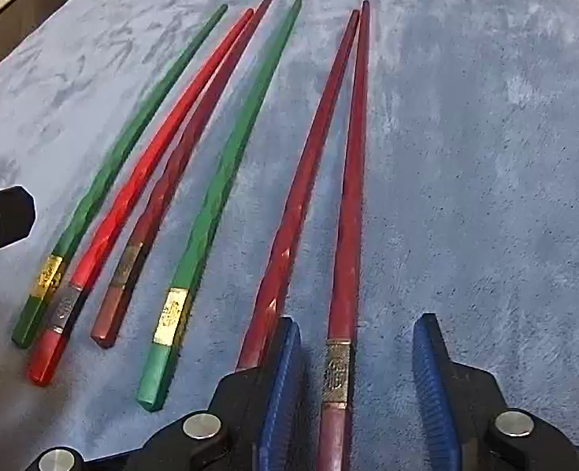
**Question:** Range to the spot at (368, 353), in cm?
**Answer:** 12.9

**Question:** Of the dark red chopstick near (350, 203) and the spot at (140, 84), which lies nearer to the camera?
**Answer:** dark red chopstick near (350, 203)

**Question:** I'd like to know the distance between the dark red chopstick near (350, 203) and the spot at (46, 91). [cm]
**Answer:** 25.2

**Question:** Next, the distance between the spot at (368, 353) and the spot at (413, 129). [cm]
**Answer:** 9.0

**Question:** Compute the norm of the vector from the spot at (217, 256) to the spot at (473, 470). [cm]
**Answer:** 11.4

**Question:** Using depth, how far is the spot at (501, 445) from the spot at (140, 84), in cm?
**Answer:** 25.4

